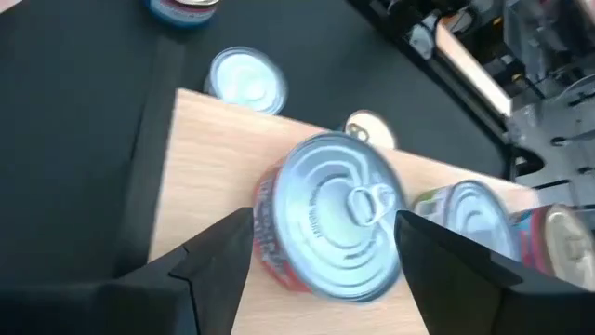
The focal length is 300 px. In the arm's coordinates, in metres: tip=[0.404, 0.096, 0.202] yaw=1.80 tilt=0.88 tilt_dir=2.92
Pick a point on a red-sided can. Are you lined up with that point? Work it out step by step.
Red-sided can: at (339, 214)
Spot straight below the gripper: (290, 234)
Gap right in the picture ≈ 0.028 m
Gap up in the picture ≈ 0.013 m
Picture right, in the arm's axes = (cos(yaw), sin(yaw)) = (cos(1.80), sin(1.80)) = (-0.227, 0.974)
Picture up, in the arm's axes = (-sin(yaw), cos(yaw)) = (-0.974, -0.227)
Move = gap right × picture right + gap up × picture up = 0.028 × (-0.227, 0.974) + 0.013 × (-0.974, -0.227) = (-0.019, 0.024) m
New position = tip + move = (0.404, 0.096) + (-0.019, 0.024) = (0.385, 0.120) m
Length of the move = √((-0.019)² + 0.024²) = 0.031 m
Lined up (within 0.02 m)? 0.031 ≥ 0.02, so no
